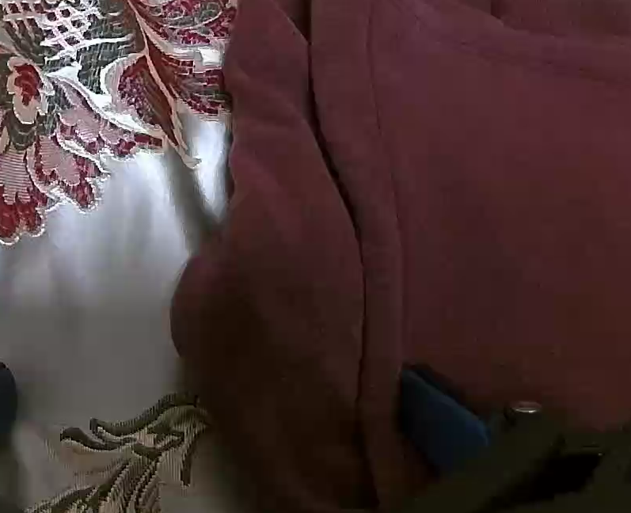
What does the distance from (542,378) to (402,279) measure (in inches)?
2.04

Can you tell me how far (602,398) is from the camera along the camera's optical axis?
0.17 meters

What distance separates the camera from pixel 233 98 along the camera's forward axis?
201mm

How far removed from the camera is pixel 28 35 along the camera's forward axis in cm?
15.9

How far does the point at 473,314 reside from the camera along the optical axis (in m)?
0.17

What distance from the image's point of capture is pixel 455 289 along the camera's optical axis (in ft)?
0.56

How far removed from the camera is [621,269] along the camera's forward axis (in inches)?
7.50

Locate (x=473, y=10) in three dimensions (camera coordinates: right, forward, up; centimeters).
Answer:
(7.6, 24.8, 10.9)

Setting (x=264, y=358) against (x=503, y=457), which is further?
(x=264, y=358)

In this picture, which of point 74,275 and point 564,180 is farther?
point 564,180

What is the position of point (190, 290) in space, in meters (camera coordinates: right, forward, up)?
(-0.034, 0.159, -0.009)

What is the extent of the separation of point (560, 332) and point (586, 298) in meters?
0.02

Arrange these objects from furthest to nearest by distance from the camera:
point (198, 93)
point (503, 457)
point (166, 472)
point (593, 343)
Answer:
point (198, 93) → point (593, 343) → point (166, 472) → point (503, 457)

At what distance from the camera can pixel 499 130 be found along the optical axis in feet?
0.67

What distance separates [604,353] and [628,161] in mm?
95

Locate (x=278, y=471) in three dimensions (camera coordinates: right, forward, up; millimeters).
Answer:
(-8, 146, -55)

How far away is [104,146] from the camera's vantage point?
168 mm

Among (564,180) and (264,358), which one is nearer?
(264,358)

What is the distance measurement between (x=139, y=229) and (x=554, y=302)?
12.8cm

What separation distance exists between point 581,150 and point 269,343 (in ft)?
0.50

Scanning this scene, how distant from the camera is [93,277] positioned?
152 mm

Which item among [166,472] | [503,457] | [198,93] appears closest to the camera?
[503,457]

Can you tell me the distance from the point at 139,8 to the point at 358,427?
16.3 centimetres
